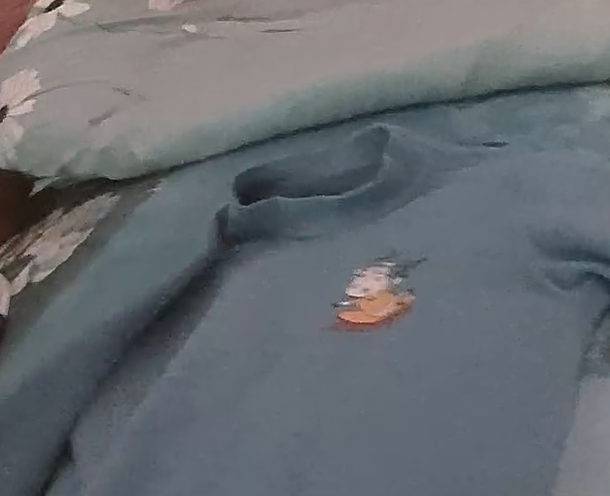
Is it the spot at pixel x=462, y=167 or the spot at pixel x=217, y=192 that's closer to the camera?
spot at pixel x=462, y=167

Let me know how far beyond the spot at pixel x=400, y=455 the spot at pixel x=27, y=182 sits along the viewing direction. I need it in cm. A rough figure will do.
84

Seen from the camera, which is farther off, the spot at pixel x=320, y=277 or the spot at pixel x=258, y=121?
spot at pixel x=258, y=121

